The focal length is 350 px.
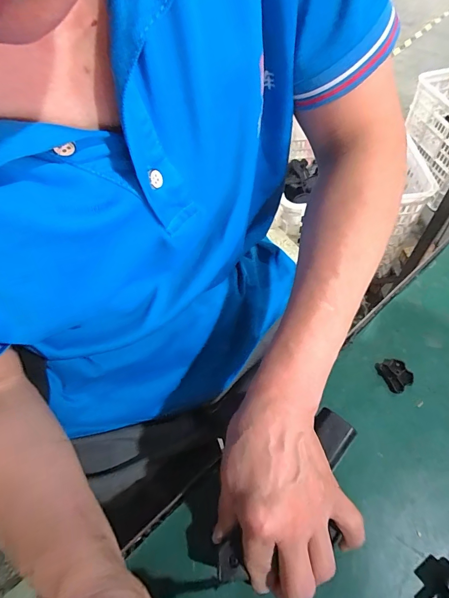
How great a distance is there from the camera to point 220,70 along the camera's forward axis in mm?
182

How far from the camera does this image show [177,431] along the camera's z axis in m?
0.397

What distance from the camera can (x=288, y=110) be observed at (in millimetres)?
245

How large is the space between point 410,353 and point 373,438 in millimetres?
102

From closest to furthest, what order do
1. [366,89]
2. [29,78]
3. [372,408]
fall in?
[29,78], [366,89], [372,408]

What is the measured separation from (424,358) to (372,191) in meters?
0.203

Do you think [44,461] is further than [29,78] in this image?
Yes

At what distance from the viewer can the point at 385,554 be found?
275 millimetres

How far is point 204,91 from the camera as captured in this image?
7.30 inches

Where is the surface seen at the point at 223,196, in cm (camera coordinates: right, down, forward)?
(0.0, -6.9, 23.5)

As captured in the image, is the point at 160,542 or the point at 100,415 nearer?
the point at 160,542

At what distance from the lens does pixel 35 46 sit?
5.96 inches

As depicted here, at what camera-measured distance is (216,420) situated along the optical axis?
0.407 metres

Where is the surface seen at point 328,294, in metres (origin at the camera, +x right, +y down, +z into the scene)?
(0.076, -0.004, 0.249)

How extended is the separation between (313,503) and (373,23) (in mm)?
307

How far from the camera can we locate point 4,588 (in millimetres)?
432

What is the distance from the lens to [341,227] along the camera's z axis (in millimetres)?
251

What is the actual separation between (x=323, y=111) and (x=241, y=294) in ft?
0.604

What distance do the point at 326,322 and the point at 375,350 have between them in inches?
5.78

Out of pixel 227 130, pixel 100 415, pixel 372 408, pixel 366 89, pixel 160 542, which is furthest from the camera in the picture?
pixel 100 415

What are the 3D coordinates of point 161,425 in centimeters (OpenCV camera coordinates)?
(-6.8, 13.9, 39.6)

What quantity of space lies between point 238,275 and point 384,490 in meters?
0.234

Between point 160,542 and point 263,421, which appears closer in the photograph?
point 263,421
